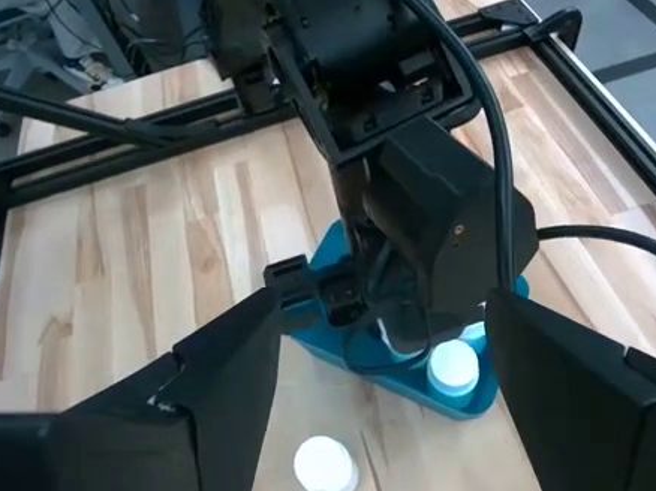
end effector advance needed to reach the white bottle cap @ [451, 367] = 8.4 in.
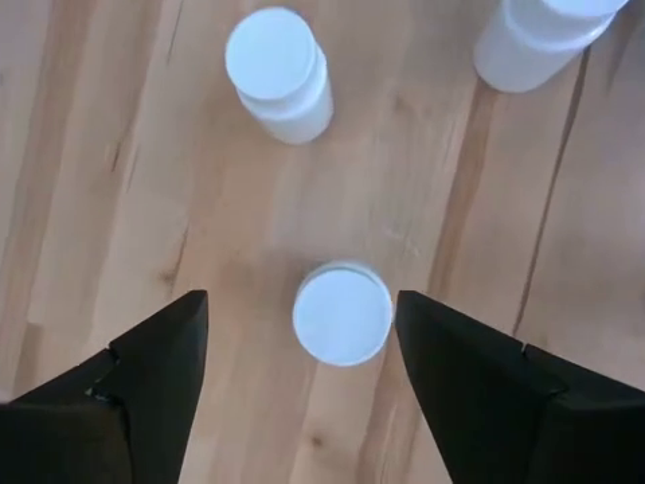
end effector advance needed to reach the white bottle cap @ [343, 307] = 1.7 in.
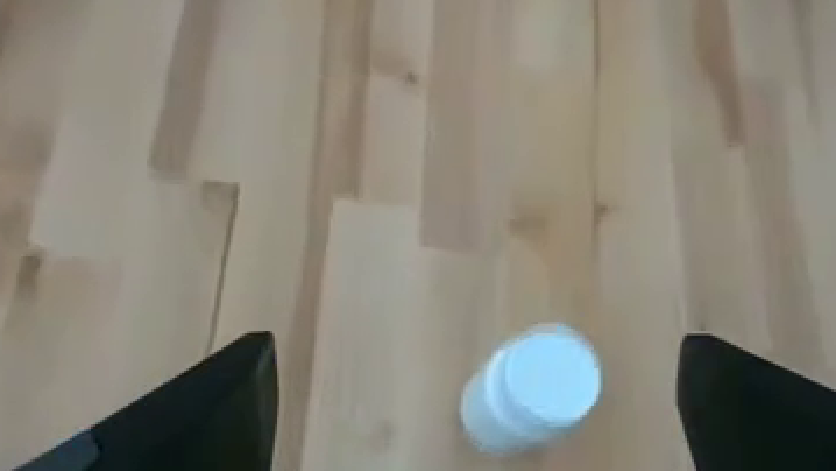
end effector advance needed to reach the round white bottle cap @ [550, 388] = 5.5 in.
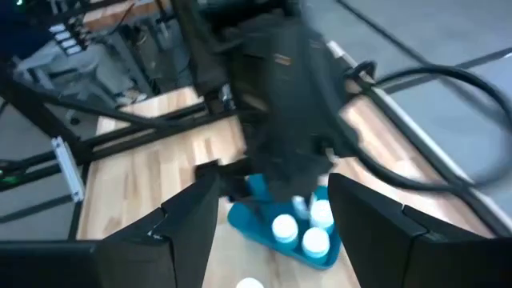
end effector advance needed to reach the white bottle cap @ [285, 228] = 9.4 in.
